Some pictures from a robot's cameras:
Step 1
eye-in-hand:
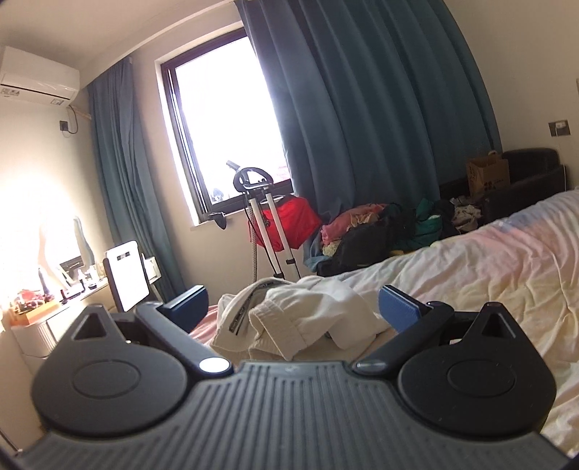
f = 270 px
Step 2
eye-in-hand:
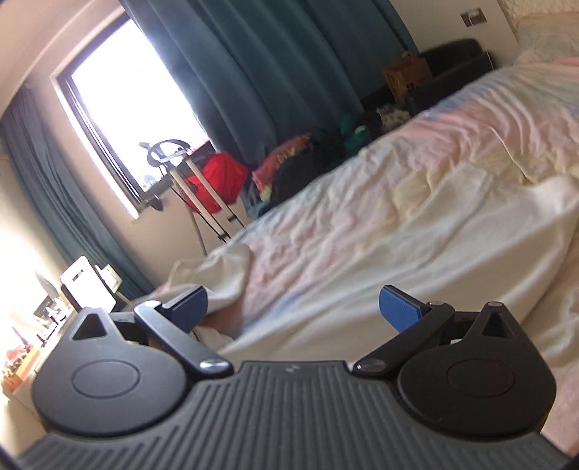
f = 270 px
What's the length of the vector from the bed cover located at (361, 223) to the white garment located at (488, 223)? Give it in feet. 0.8
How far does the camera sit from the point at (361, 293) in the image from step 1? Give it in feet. 2.1
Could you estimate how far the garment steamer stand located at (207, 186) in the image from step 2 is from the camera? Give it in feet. 4.4
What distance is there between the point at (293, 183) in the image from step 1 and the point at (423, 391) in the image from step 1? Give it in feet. 5.5
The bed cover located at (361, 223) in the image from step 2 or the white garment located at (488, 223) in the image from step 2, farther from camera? bed cover
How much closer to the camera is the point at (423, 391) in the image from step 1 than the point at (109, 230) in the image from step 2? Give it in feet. 5.4
